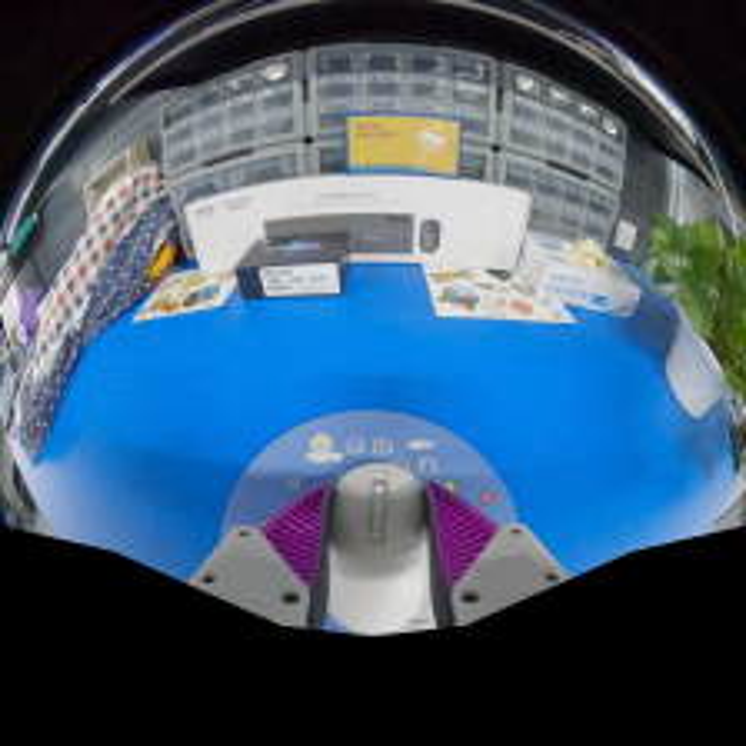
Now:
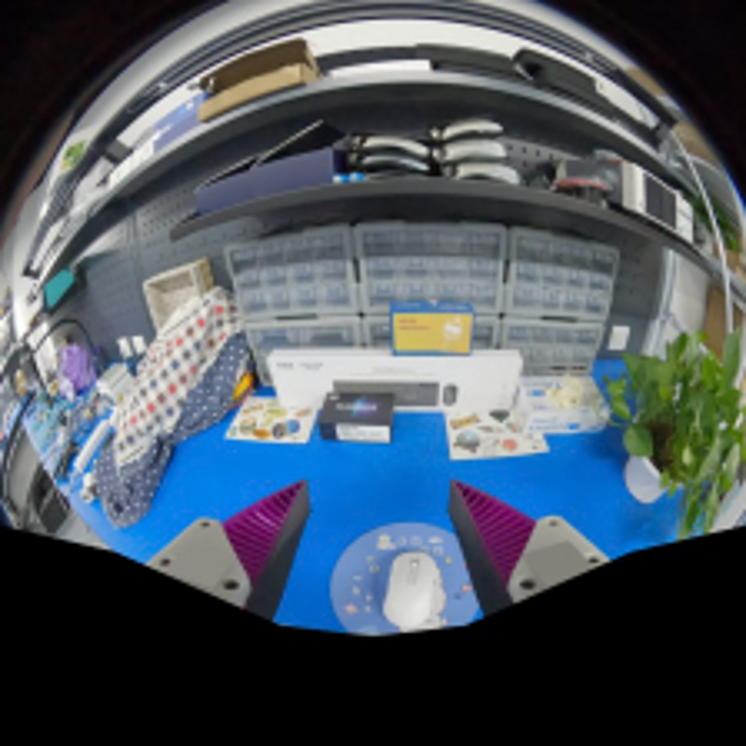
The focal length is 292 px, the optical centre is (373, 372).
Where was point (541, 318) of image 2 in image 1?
[545, 162]
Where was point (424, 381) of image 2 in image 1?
[392, 212]
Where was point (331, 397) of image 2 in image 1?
[260, 243]
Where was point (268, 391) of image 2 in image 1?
[192, 264]
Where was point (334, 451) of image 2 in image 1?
[259, 312]
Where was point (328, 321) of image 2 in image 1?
[265, 154]
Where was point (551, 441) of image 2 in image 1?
[574, 313]
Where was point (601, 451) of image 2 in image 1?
[634, 338]
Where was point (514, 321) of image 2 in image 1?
[513, 157]
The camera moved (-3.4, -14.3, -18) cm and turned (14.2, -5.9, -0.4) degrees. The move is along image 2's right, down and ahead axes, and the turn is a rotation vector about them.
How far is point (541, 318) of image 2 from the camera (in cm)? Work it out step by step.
Match in image 1: (545, 162)
Lens distortion: too large to triangulate
Depth ~ 53.3 cm
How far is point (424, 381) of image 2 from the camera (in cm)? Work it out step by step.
Match in image 1: (392, 212)
Lens distortion: too large to triangulate
Depth ~ 57.5 cm
